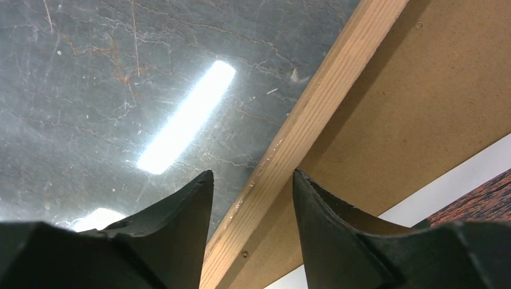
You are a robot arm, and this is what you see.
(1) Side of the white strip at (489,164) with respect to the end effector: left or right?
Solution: Right.
